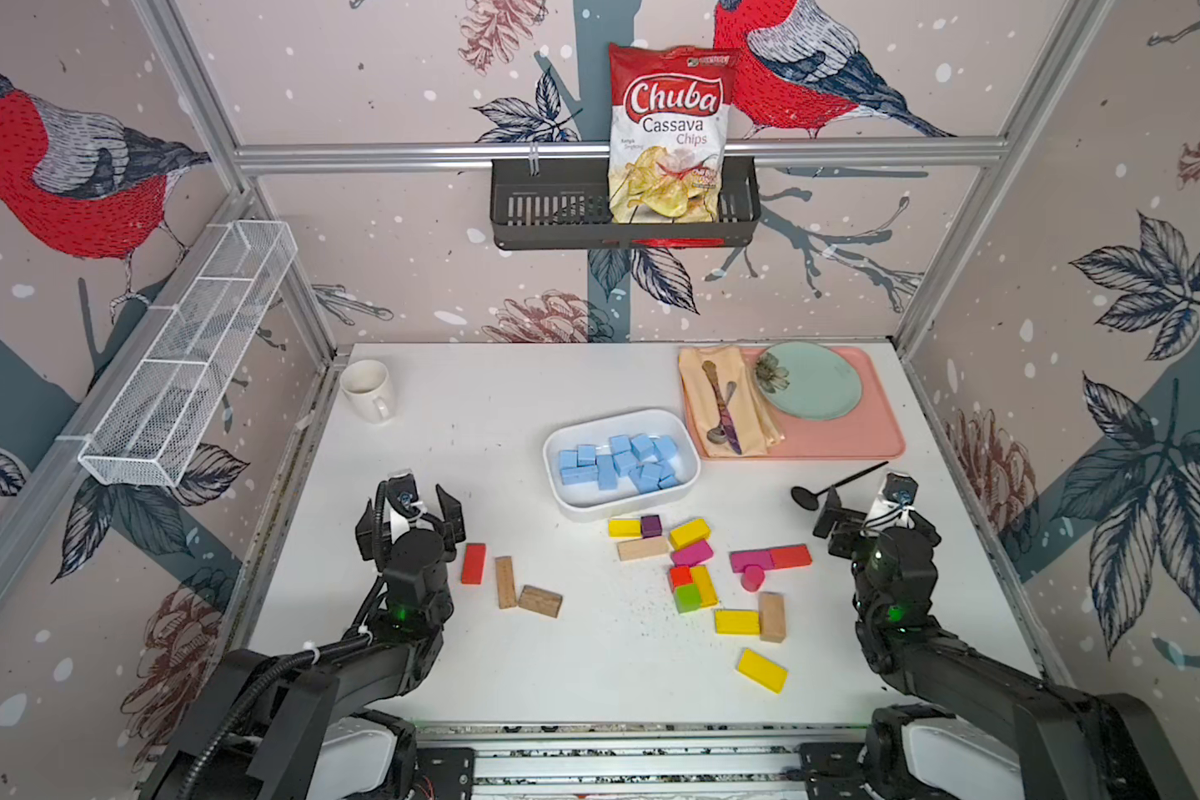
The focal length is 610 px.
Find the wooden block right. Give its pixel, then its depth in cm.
(772, 605), 86.8 cm
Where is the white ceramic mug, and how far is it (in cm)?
(364, 381), 107.5 cm
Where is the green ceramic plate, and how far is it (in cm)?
(810, 381), 115.0 cm
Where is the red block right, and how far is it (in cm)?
(787, 555), 92.2 cm
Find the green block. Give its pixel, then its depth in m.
(688, 596), 0.886 m
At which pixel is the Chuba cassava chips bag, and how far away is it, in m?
(667, 146), 0.864 m
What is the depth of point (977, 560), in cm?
94.7
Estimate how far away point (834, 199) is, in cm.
103.0
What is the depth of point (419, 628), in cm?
69.3
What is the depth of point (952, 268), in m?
1.093
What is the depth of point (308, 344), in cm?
121.6
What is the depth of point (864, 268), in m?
1.143
